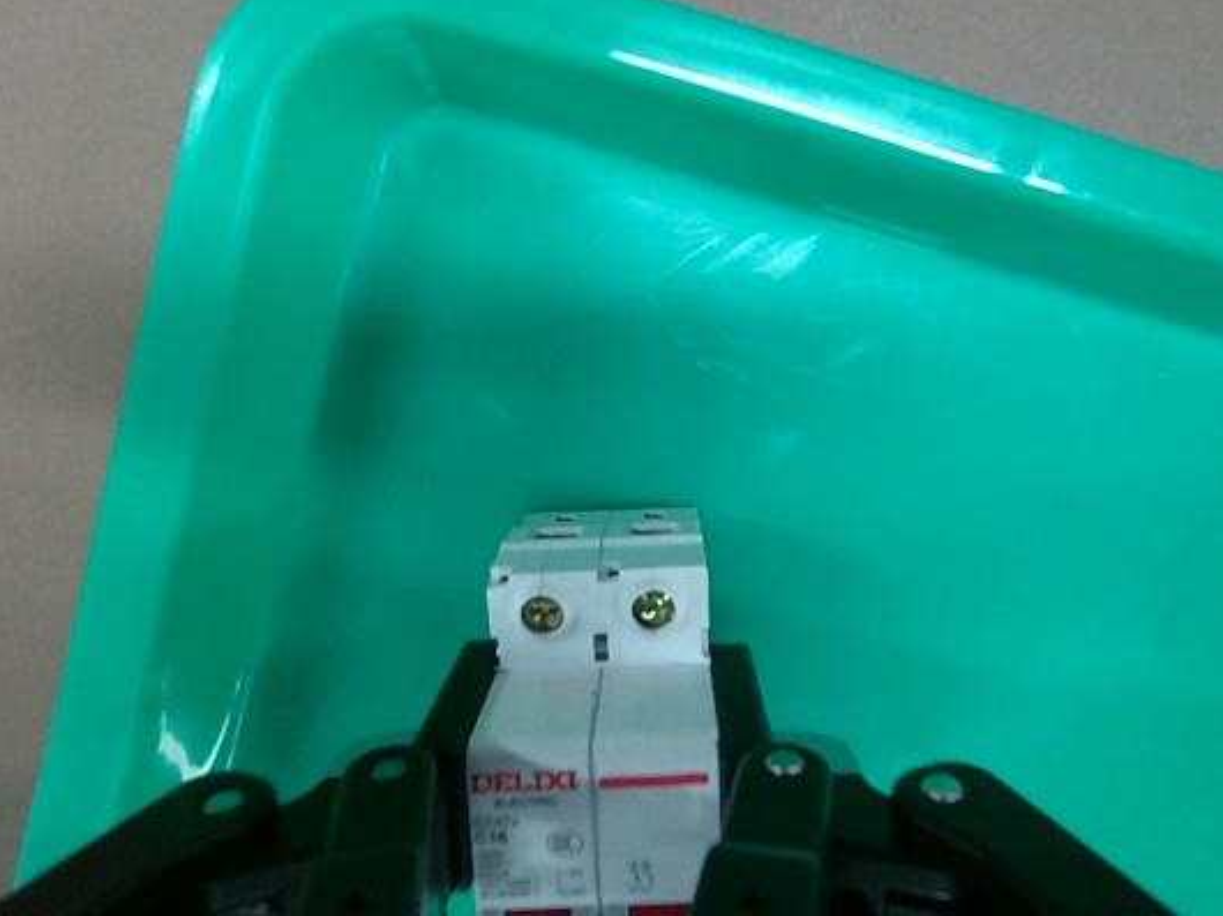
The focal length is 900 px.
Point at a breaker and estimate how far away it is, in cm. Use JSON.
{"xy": [591, 755], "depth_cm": 12.4}
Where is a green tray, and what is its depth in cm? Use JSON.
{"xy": [1016, 398], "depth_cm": 18.1}
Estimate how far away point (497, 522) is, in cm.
18.2
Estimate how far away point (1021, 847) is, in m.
0.10
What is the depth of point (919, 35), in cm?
17.4
